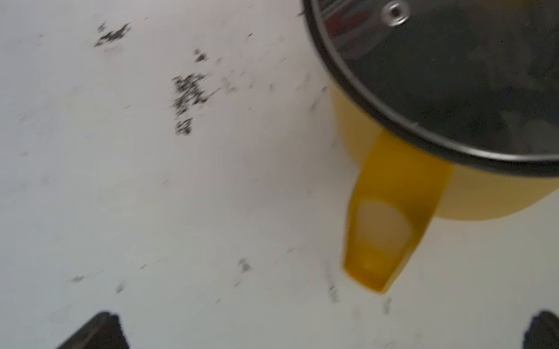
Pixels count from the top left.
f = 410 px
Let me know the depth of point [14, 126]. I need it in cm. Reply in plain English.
It's roughly 32.7 centimetres from the lens.
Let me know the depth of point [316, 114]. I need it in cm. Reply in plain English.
It's roughly 28.7 centimetres from the lens.
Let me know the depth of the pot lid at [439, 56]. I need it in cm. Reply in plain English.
It's roughly 14.6 centimetres from the lens.
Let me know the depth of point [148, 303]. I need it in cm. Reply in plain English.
It's roughly 27.1 centimetres from the lens.
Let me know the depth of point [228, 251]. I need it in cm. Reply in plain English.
It's roughly 27.1 centimetres from the lens.
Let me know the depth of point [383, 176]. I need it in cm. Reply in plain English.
It's roughly 14.7 centimetres from the lens.
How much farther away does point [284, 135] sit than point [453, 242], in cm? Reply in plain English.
Just about 4.0 centimetres.
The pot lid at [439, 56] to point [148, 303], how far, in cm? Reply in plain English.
Straight line: 21.7 centimetres.
